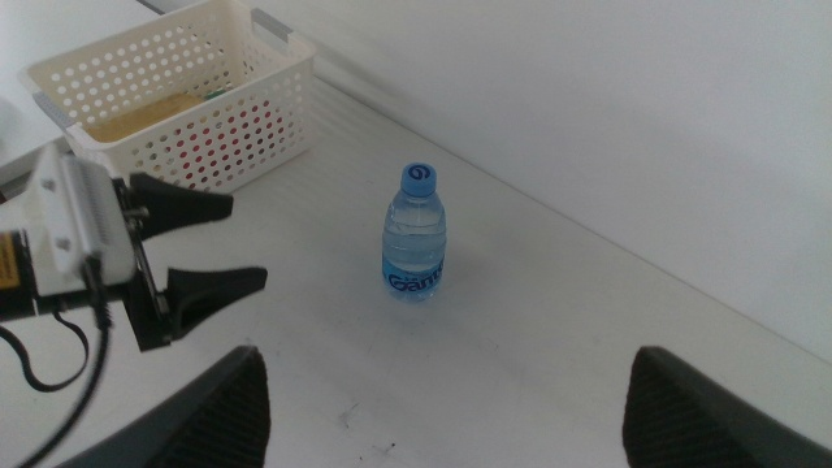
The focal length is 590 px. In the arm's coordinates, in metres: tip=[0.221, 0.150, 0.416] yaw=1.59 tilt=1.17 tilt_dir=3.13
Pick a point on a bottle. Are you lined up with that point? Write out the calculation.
Bottle: pixel (415, 247)
Where the gripper would land if lowered straight down: below the image
Offset right in the image: about 0.013 m
Offset up in the image: about 0.337 m
Image right, in the arm's axes = (cos(yaw), sin(yaw)) = (cos(1.59), sin(1.59)) = (-0.019, 1.000)
Image up, in the arm's axes = (-sin(yaw), cos(yaw)) = (-1.000, -0.019)
Move = offset right * image right + offset up * image up = 0.013 * (-0.019, 1.000) + 0.337 * (-1.000, -0.019) = (-0.337, 0.007) m
Goal = tip + move = (0.221, 0.150) + (-0.337, 0.007) = (-0.116, 0.157) m
Distance to move = sqrt((-0.337)^2 + 0.007^2) = 0.337 m
Lined up (within 0.02 m)? 0.337 >= 0.02, so no
